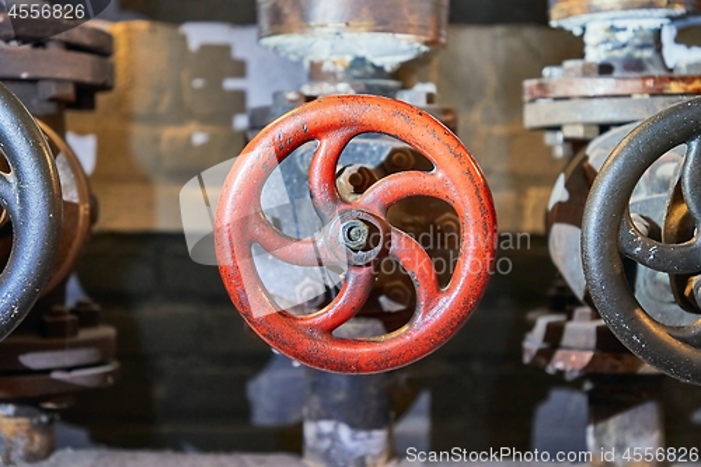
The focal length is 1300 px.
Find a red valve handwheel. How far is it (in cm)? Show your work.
Location: (341, 213)
Edge pixels: (218, 208), (492, 258)
Apparent size = √((492 - 218)² + (258 - 208)²) = 279 px
Real size ≈ 25.0 cm
Distance from the camera = focal length × real size / apparent size = 1300 × 25.0 / 279 = 116.5 cm
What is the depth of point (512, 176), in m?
1.696
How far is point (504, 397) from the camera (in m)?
1.719
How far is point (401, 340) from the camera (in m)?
1.165
